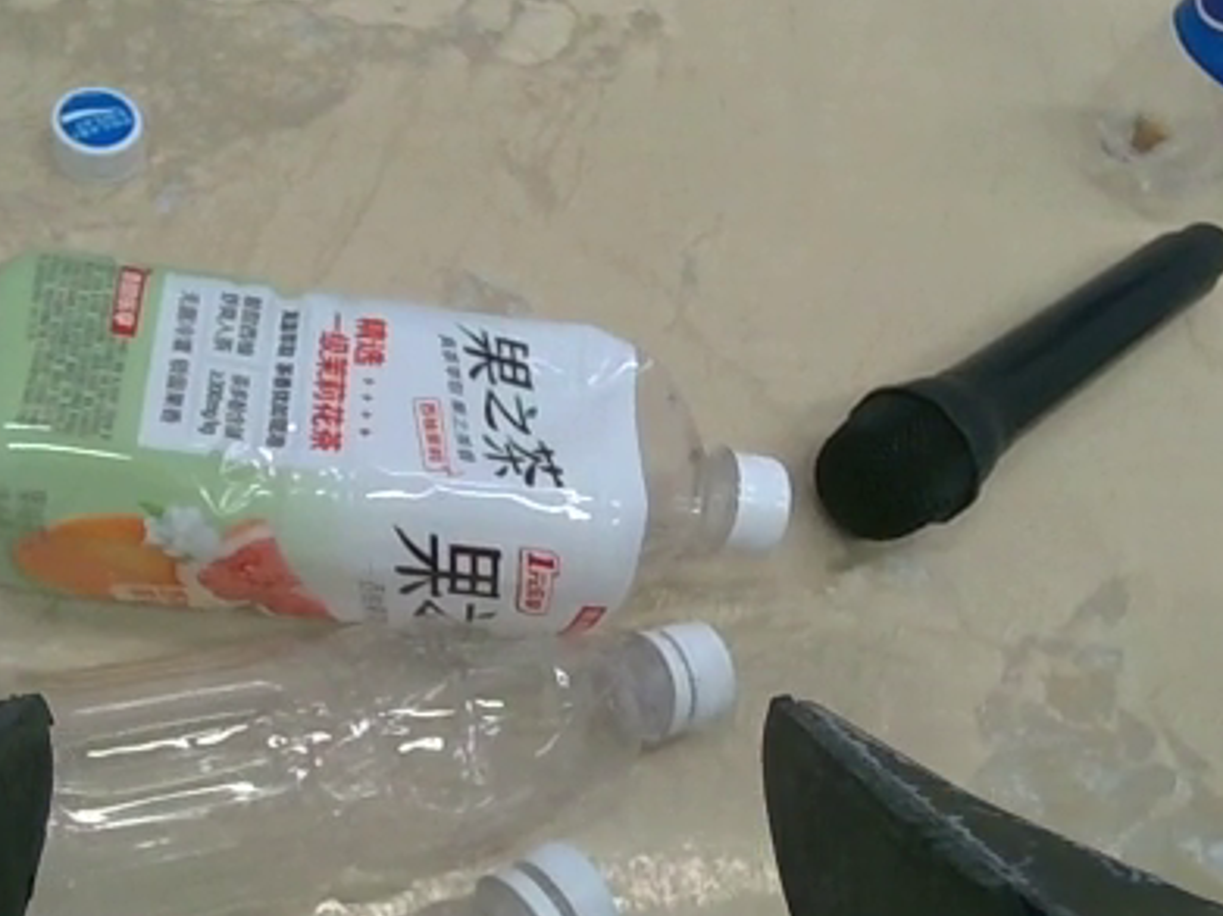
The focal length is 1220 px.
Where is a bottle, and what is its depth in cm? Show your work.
Location: (182, 436)
Edges: (354, 619), (399, 303)
Size in pixels = sqrt((399 - 354)^2 + (619 - 303)^2) = 319 px
True size ≈ 8.4 cm
Distance = focal length * true size / size in pixels = 1220 * 8.4 / 319 = 32.1 cm
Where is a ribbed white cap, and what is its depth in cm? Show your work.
Location: (758, 526)
Edges: (757, 549), (765, 459)
Size in pixels = sqrt((765 - 757)^2 + (549 - 459)^2) = 90 px
True size ≈ 2.6 cm
Distance = focal length * true size / size in pixels = 1220 * 2.6 / 90 = 35.2 cm
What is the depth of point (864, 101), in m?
0.514
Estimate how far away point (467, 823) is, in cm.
32.0
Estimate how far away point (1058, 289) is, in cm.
49.0
